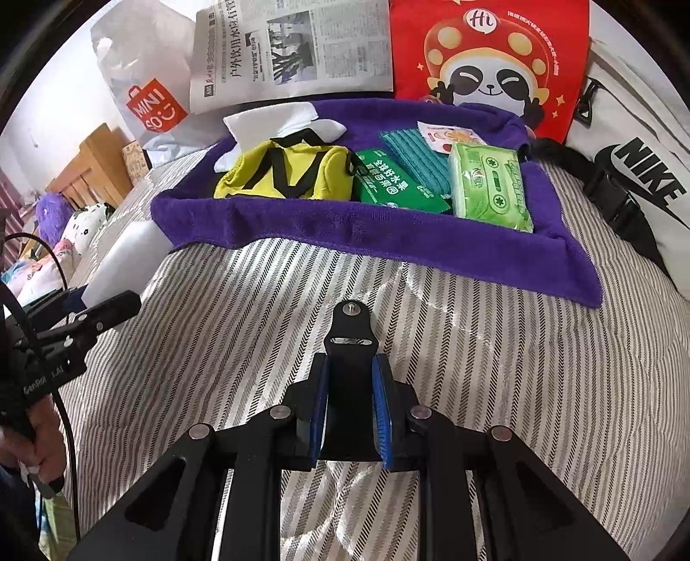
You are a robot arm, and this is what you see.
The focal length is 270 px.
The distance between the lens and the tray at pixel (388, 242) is 6.4 inches.
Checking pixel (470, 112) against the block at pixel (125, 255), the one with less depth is the block at pixel (125, 255).
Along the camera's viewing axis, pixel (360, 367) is 4.6 inches out.
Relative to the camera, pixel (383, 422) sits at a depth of 2.9 inches.
